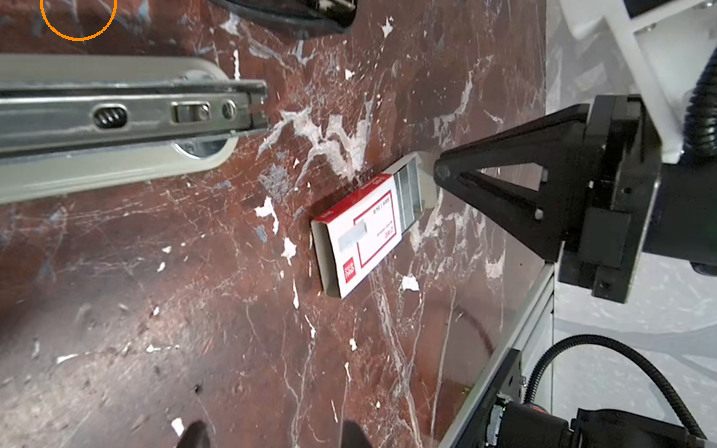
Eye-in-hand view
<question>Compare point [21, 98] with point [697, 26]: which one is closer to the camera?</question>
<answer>I'd say point [21, 98].</answer>
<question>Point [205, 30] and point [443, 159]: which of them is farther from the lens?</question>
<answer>It would be point [443, 159].</answer>
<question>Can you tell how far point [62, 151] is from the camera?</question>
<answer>Roughly 8.4 cm from the viewpoint.</answer>
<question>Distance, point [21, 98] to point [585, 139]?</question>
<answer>~22.7 cm</answer>
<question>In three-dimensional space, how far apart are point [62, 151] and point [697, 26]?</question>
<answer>I'd say 23.4 cm.</answer>
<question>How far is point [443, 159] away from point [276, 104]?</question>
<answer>It's about 12.9 cm.</answer>
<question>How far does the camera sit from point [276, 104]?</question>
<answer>Somewhere near 17.8 cm.</answer>
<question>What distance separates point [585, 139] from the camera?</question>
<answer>Approximately 21.9 cm.</answer>
